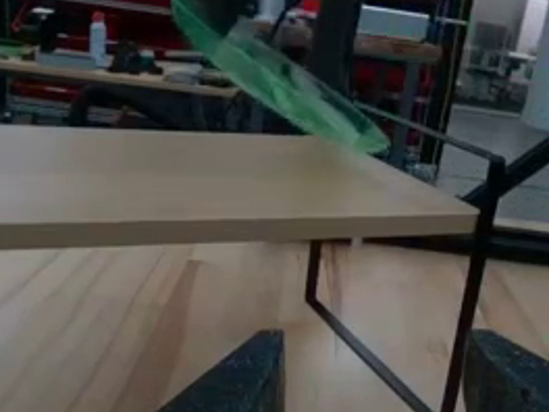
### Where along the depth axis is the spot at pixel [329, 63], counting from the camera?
0.694 meters.

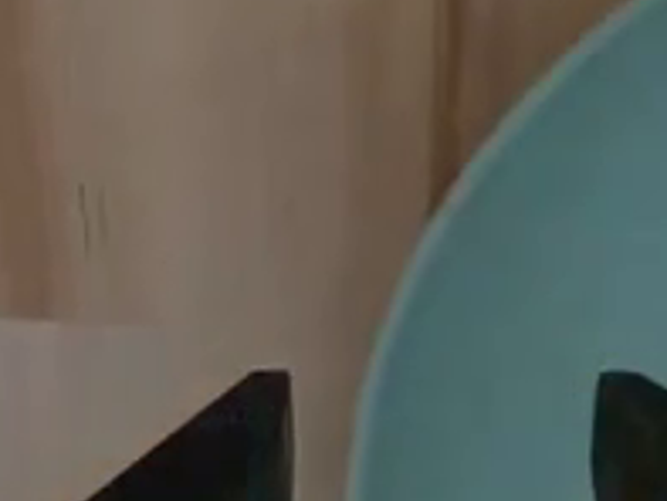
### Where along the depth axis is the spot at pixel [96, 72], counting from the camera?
0.180 meters.

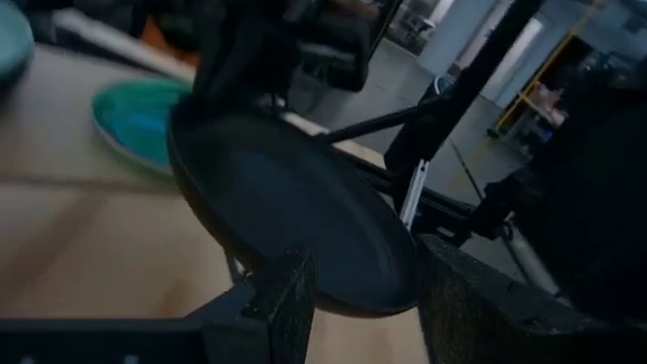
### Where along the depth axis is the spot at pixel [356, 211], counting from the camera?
0.275 meters.

